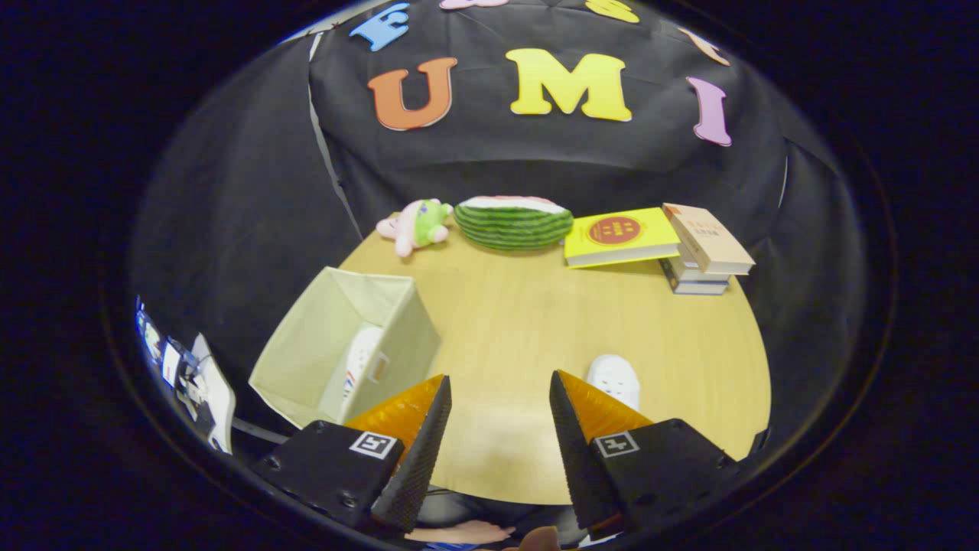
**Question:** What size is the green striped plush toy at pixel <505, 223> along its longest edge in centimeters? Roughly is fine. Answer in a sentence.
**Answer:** Measured end to end, the green striped plush toy at pixel <505, 223> is approximately 28 cm.

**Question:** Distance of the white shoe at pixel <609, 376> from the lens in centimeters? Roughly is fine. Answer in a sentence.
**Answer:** The distance from the camera to the white shoe at pixel <609, 376> is 31 cm.

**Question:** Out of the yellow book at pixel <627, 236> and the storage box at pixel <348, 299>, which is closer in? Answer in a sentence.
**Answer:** In the comparison between the yellow book at pixel <627, 236> and the storage box at pixel <348, 299>, the closer to the camera is the storage box.

